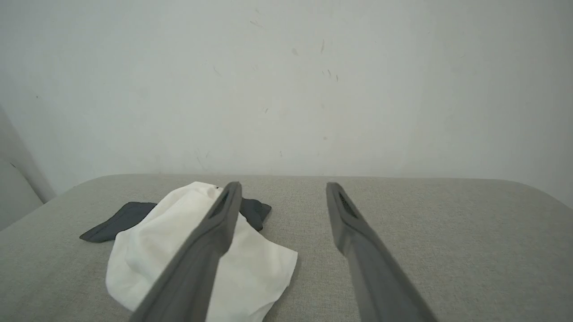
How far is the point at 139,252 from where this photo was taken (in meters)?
0.198

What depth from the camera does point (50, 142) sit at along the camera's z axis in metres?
0.760

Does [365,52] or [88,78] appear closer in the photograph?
[365,52]

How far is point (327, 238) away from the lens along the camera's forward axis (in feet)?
1.004

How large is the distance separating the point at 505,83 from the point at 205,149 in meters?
0.777

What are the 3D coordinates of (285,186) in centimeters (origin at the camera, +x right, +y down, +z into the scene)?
(0.2, 5.4, 45.9)

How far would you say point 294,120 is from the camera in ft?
1.933

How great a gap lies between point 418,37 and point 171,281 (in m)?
0.587

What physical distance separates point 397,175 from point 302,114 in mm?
317

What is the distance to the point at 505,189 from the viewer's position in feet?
1.357

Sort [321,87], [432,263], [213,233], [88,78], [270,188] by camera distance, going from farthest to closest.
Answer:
[88,78]
[321,87]
[270,188]
[432,263]
[213,233]

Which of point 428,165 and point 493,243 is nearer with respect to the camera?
point 493,243

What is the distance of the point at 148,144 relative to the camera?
2.293ft

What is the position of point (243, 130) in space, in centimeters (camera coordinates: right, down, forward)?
(-11.7, -8.4, 62.5)

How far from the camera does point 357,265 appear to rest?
0.069 m

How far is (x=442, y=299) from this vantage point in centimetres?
22.0

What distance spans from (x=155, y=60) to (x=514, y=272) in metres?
0.796

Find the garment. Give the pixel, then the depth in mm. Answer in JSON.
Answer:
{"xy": [147, 241], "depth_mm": 202}
